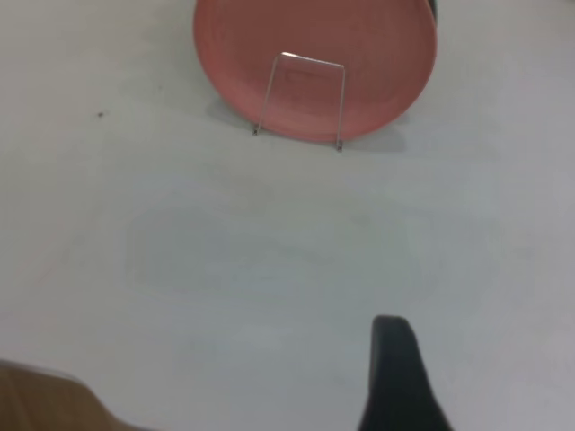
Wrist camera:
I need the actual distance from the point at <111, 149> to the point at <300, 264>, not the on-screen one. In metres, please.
0.209
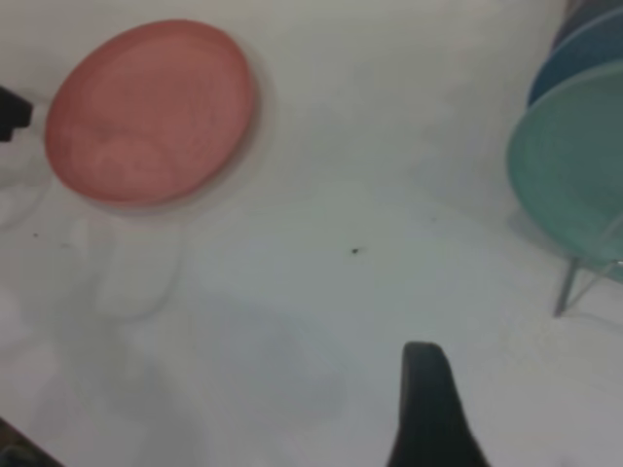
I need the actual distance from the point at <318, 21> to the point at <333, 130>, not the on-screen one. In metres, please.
0.132
